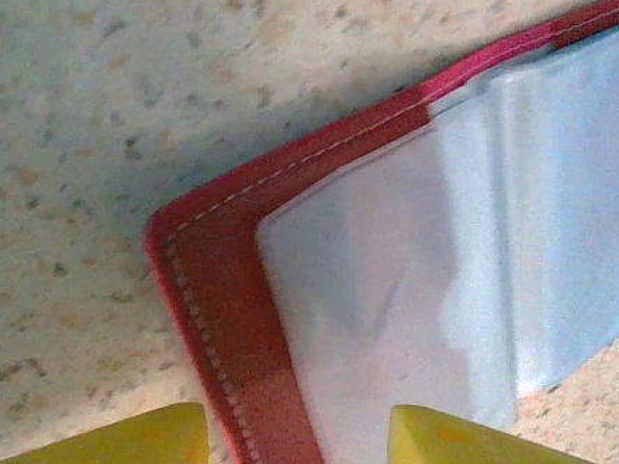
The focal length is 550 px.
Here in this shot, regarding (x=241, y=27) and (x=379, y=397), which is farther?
(x=379, y=397)

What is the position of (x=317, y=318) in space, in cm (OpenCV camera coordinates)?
(0.1, 1.7, 10.8)

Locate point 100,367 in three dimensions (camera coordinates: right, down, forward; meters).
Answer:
(-0.038, 0.024, 0.097)

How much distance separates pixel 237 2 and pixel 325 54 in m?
0.019

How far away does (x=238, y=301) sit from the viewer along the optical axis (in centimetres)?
9.9

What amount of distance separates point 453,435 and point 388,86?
64mm

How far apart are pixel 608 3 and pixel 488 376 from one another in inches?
3.70

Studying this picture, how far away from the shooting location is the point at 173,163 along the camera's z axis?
0.091m

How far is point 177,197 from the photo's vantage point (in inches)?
3.62

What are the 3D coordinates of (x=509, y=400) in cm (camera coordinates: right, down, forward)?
(5.6, 4.7, 15.4)

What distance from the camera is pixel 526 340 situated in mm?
147

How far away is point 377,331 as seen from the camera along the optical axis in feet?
0.383

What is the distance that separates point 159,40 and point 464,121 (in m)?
0.061

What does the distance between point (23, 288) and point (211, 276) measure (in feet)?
0.099

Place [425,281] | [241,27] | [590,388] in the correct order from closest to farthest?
[241,27] → [425,281] → [590,388]

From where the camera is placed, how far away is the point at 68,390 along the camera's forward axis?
0.095 meters

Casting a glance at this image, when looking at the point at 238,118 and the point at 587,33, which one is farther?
the point at 587,33

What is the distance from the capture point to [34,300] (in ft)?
0.285

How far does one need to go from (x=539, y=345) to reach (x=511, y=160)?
0.058 m

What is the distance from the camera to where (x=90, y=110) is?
0.267 feet

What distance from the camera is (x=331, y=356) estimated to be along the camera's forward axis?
0.113 m

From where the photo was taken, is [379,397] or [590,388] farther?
[590,388]

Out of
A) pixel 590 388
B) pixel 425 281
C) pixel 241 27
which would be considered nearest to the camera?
pixel 241 27
